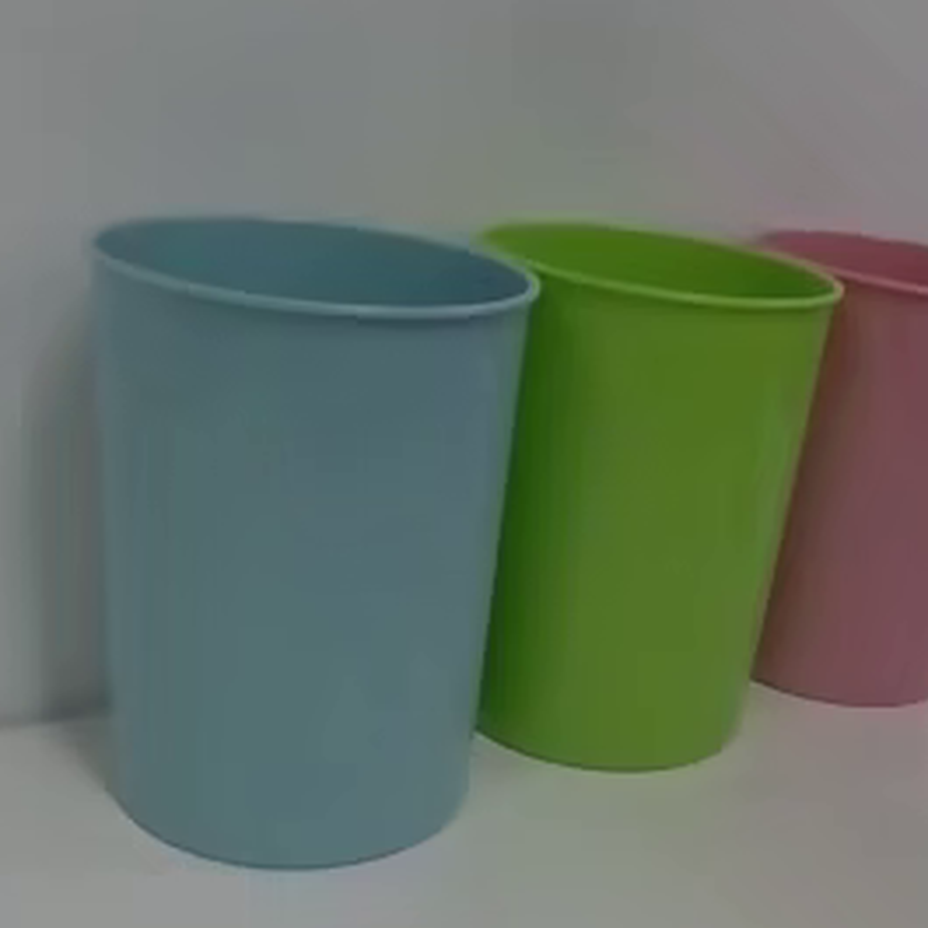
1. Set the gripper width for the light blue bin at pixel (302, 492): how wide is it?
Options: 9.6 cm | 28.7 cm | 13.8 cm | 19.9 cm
13.8 cm
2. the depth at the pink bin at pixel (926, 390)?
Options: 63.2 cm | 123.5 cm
63.2 cm
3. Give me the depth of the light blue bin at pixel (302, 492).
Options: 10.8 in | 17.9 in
17.9 in
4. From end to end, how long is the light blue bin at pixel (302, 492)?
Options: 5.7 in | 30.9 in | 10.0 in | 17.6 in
10.0 in
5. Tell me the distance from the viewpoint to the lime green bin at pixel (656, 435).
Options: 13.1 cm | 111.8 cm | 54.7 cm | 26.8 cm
54.7 cm
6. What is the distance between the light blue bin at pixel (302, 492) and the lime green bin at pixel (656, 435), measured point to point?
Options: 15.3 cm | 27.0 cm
15.3 cm
